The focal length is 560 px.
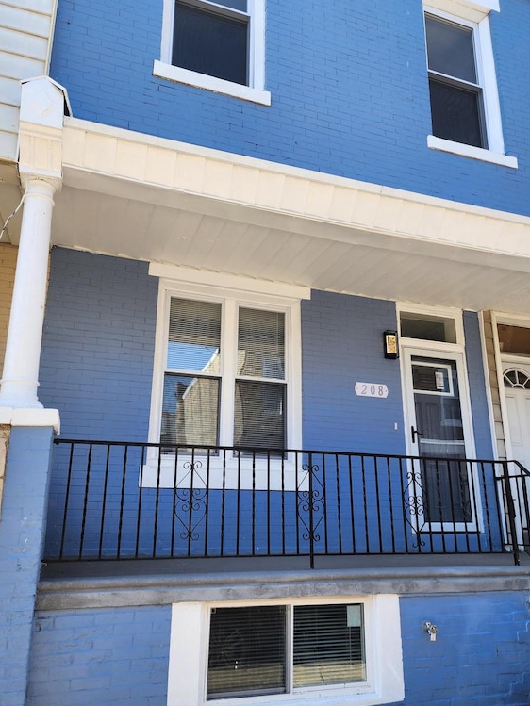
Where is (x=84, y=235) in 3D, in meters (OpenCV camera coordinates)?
(-1.38, -0.90, 4.34)

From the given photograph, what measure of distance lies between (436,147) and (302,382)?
2.28 m

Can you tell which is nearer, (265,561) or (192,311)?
(265,561)

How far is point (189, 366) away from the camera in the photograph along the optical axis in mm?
4768

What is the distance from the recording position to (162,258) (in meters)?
4.72

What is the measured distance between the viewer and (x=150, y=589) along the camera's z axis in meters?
3.11

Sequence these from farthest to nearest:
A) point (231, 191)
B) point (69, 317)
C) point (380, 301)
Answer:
point (380, 301) → point (69, 317) → point (231, 191)

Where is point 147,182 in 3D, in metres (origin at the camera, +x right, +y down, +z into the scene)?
(-0.73, -1.07, 3.56)

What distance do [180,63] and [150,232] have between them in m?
1.36

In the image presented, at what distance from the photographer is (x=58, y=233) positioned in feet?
14.1

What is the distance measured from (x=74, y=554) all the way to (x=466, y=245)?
3.69 meters

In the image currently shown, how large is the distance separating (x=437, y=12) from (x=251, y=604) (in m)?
5.49

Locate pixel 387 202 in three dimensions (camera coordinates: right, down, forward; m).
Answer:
(0.89, -1.10, 4.12)

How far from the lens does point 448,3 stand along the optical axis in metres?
5.41

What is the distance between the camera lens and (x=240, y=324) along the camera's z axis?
5.04 metres

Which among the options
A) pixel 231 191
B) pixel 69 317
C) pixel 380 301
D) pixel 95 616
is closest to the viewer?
pixel 95 616

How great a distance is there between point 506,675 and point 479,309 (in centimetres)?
346

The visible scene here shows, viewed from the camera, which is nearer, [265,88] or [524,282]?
[265,88]

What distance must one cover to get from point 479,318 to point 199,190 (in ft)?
11.7

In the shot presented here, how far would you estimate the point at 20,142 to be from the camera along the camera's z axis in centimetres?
334

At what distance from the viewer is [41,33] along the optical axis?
3.68 meters

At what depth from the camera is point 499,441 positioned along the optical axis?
18.3ft
